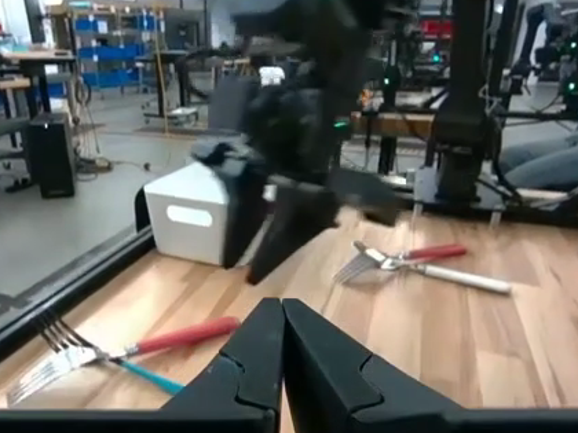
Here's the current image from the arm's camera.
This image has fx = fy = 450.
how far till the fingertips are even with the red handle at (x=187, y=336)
Around 23.8 centimetres.
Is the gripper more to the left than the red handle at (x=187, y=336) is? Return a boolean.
False
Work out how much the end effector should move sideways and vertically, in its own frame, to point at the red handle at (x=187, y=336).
5.9 centimetres to the left, 15.3 centimetres down.
